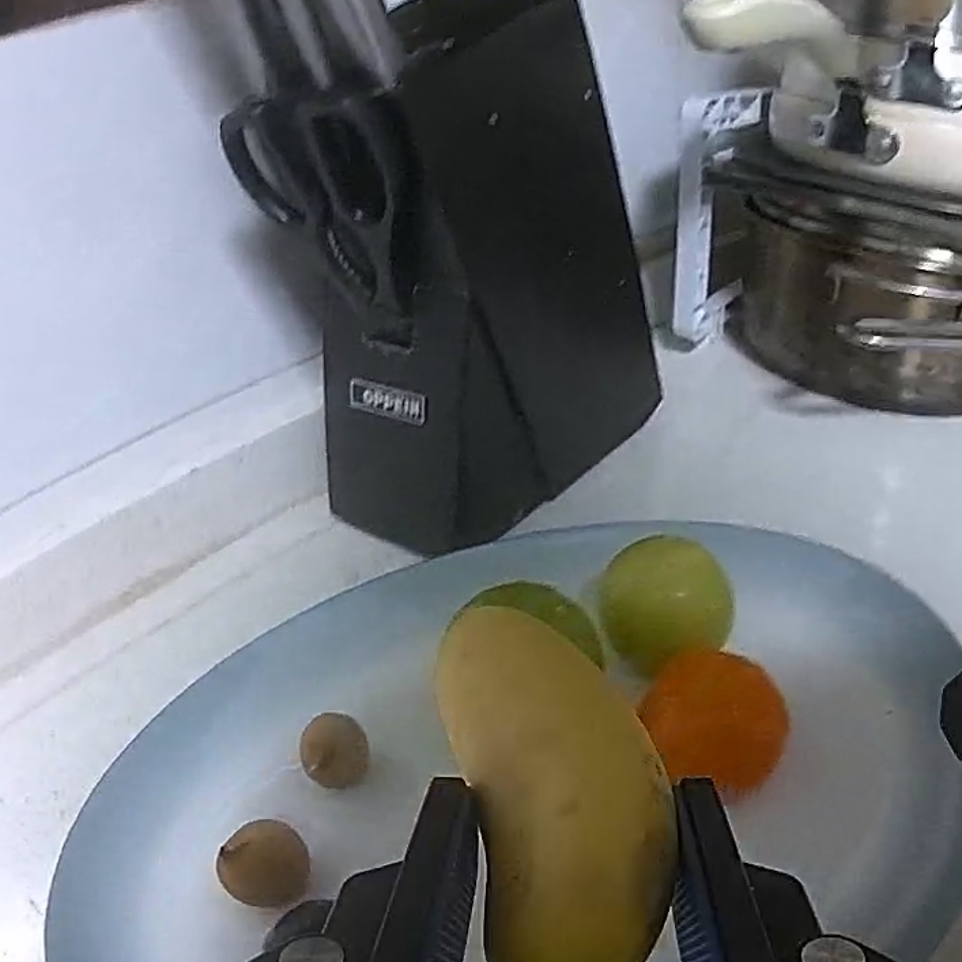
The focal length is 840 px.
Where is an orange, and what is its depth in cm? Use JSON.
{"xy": [712, 712], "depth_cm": 23.8}
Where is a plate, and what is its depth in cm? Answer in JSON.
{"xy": [870, 810], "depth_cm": 24.8}
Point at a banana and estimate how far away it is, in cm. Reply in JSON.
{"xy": [561, 761], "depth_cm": 11.3}
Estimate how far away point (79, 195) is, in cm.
25.8
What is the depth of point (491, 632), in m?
0.146
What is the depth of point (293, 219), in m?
0.277
